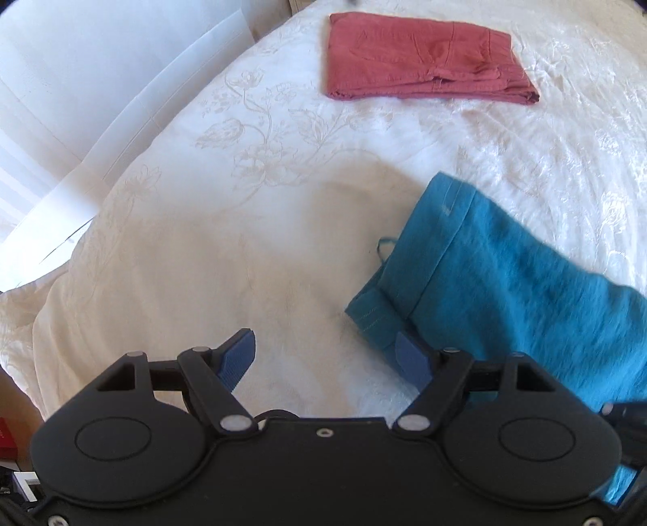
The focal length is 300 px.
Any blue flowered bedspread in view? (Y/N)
N
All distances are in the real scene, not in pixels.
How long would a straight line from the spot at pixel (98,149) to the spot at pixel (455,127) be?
0.990 metres
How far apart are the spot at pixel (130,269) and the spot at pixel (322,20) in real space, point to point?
0.502 metres
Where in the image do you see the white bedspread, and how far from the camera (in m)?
(222,223), 0.281 metres
